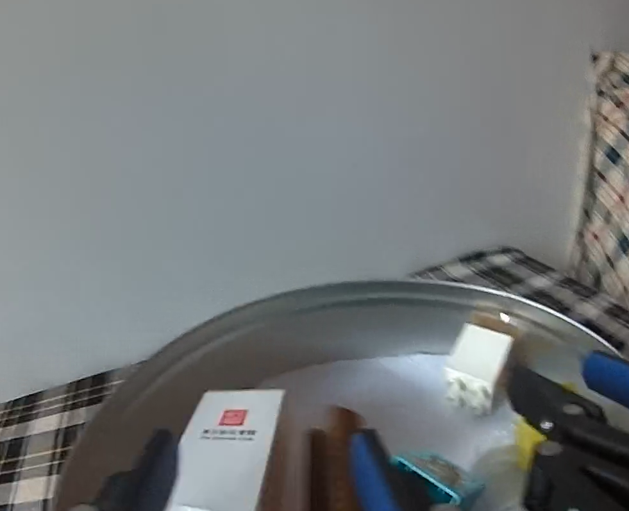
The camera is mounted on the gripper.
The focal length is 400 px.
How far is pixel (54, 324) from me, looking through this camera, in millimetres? 276 millimetres
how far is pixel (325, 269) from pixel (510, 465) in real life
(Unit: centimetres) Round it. 25 centimetres
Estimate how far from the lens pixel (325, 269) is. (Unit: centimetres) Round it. 37 centimetres
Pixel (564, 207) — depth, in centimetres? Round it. 50 centimetres
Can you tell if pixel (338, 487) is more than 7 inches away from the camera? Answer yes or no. no
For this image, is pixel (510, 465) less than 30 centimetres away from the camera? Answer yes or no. yes
